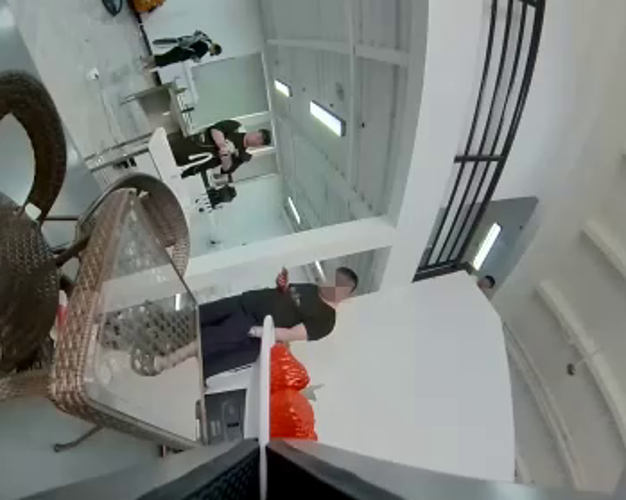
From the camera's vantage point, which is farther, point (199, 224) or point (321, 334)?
point (199, 224)

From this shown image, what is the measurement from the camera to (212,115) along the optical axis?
5427mm

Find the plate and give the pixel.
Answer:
(262, 470)

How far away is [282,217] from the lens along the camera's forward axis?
6.537 m

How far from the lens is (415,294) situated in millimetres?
3162

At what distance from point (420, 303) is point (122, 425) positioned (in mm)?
3177

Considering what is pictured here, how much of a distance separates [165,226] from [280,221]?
545.3 centimetres

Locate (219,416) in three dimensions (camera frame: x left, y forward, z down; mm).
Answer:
(569, 1423, 1054)

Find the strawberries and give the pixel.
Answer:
[293, 389]

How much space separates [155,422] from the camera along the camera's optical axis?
17.01 inches

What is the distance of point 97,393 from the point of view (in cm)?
29.1

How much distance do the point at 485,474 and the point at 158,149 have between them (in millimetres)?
3709

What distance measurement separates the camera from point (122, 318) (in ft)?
1.484

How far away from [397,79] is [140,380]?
2.816 metres

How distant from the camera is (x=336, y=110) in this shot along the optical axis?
3.578 metres

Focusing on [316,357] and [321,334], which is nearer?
[321,334]

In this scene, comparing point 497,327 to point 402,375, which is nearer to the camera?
point 402,375

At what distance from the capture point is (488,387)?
7.706 ft

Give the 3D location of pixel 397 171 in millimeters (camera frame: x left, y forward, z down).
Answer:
(-710, 2321, -669)
